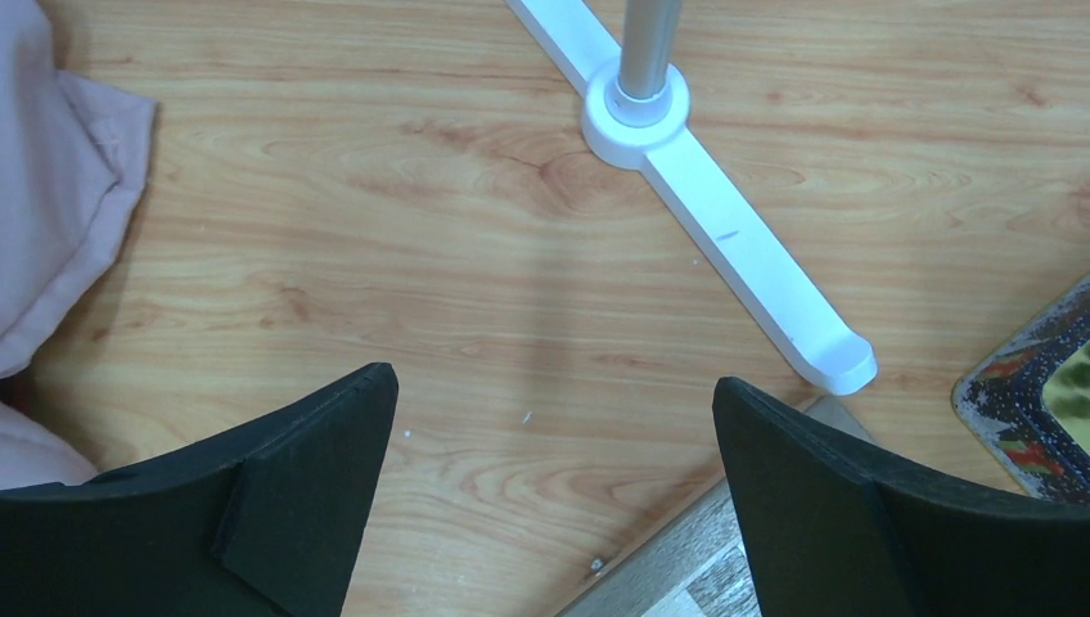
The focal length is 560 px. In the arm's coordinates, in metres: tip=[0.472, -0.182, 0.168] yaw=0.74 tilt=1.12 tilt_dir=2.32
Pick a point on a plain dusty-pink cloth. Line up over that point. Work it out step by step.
Plain dusty-pink cloth: pixel (73, 122)
Spot straight below the gripper: (560, 419)
Offset right in the image ≈ -0.287 m
Offset up in the image ≈ 0.165 m
Image right, in the arm's axes = (cos(yaw), sin(yaw)) = (cos(0.74), sin(0.74)) = (0.738, 0.674)
Image up, in the arm's axes = (-sin(yaw), cos(yaw)) = (-0.674, 0.738)
Move = offset right · image right + offset up · image up = -0.287 · (0.738, 0.674) + 0.165 · (-0.674, 0.738) = (-0.323, -0.072) m
Target = tip + move = (0.472, -0.182) + (-0.323, -0.072) = (0.149, -0.254) m
Distance to move = √((-0.323)² + (-0.072)²) = 0.331 m
Already lined up (within 0.02 m)? 0.331 ≥ 0.02, so no
